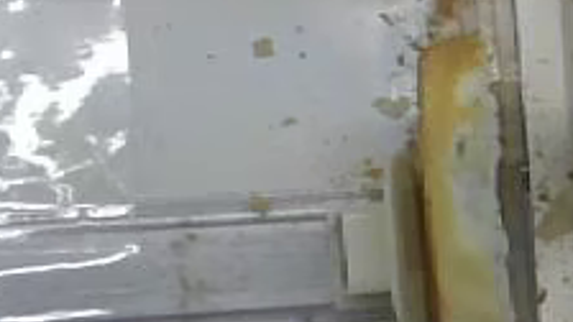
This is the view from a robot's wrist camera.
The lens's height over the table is 32.1 cm.
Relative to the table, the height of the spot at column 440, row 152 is 8.3 cm.
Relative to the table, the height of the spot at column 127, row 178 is 0.0 cm.
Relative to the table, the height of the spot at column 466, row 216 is 8.6 cm.
